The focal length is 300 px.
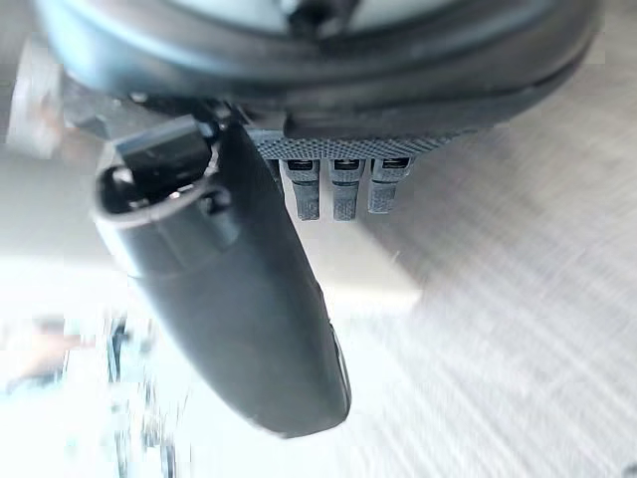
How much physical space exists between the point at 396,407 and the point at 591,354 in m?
0.411

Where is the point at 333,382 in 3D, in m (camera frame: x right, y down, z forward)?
(0.003, 0.040, 0.086)

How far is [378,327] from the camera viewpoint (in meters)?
0.780

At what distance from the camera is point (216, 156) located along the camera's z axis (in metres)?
0.057

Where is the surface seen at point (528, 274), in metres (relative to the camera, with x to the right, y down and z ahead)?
(0.386, 0.057, 0.565)

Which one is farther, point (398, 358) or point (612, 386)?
point (398, 358)

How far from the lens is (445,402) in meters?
0.642

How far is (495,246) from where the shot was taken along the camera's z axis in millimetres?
609

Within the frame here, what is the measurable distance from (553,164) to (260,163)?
0.667 m

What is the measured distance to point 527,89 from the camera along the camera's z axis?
0.228ft

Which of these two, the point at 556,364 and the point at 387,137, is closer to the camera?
the point at 387,137

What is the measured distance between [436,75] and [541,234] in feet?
2.053

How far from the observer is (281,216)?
0.070 meters

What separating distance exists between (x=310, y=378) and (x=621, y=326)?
0.623 meters

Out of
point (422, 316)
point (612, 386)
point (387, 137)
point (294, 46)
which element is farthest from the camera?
point (422, 316)

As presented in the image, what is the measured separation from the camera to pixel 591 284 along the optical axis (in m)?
0.501

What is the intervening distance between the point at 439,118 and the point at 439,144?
1.7 cm

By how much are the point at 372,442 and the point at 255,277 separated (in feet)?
2.806

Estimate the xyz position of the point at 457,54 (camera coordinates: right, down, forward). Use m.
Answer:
(0.027, -0.038, 0.061)

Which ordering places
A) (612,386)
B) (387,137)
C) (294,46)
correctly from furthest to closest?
(612,386) > (387,137) > (294,46)

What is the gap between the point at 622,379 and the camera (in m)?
0.460

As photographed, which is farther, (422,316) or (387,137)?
(422,316)

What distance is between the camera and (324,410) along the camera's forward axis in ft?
0.282
